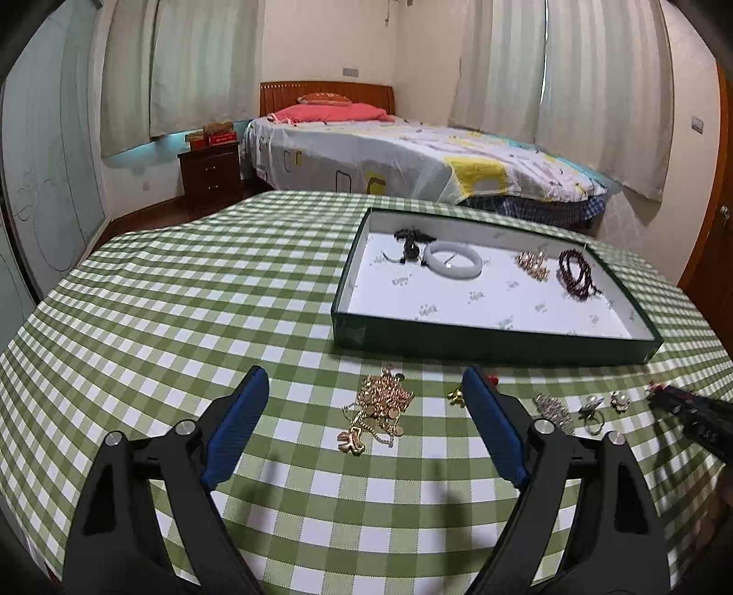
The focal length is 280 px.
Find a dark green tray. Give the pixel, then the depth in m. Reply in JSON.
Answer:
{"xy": [495, 346], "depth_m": 0.183}

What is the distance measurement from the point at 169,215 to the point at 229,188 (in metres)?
0.538

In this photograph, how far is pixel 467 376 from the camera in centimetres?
10.8

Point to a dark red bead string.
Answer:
(576, 275)

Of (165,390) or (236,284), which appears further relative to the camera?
(236,284)

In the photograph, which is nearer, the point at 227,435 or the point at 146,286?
the point at 227,435

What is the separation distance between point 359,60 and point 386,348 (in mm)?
2983

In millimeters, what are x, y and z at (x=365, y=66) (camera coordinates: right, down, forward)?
(-12, -2272, 2121)

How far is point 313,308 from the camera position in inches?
9.44

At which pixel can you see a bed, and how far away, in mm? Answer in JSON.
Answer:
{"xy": [412, 156], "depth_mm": 593}

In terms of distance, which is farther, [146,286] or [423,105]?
[423,105]

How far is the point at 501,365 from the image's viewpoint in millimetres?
195

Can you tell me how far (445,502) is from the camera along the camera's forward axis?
116mm

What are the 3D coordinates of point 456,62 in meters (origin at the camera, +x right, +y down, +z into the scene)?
(0.755, -1.963, 1.672)

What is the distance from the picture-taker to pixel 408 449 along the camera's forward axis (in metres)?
0.143

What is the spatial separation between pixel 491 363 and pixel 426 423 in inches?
2.93

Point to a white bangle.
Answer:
[452,260]

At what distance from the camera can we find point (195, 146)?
62.87 inches

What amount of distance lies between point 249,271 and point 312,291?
0.080 meters

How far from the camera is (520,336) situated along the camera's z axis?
17.4 centimetres

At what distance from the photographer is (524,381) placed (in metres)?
0.181
